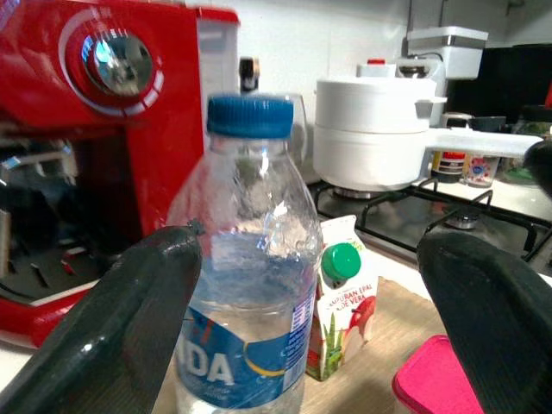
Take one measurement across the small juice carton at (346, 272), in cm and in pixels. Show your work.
Actual size ≈ 12.1 cm
Edges: (337, 369), (353, 215)
Size in the image = √((353 - 337)² + (369 - 215)²) = 155 px
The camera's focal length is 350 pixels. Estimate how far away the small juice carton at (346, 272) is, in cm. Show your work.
Depth = focal length · actual size / size in the image = 350 · 12.1 / 155 = 27.3 cm
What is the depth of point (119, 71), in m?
0.249
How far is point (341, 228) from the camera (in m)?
0.279
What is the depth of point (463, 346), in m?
0.081
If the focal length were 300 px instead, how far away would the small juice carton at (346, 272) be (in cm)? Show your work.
Depth = focal length · actual size / size in the image = 300 · 12.1 / 155 = 23.4 cm
